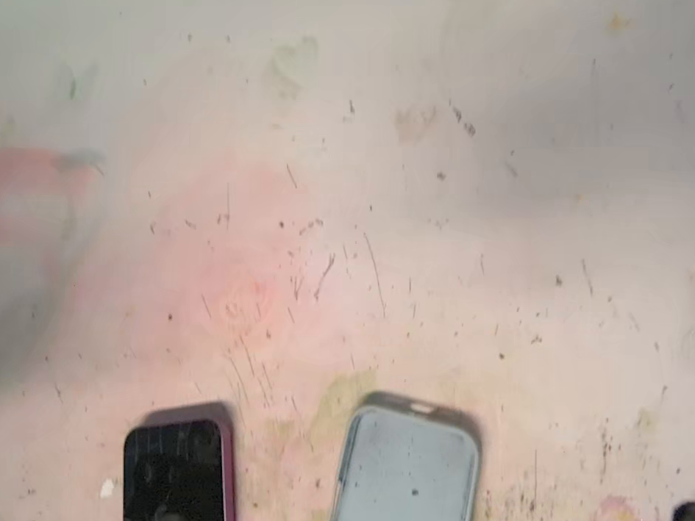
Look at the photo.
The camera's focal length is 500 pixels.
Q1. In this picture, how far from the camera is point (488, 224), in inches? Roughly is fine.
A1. 11 in

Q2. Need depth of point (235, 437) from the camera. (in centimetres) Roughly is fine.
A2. 32 cm

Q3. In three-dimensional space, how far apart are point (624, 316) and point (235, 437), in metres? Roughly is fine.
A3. 0.23 m

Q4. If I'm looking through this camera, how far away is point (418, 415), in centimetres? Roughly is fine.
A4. 27 cm

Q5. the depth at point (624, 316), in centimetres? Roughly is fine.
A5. 24 cm

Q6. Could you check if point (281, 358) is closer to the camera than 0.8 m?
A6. yes

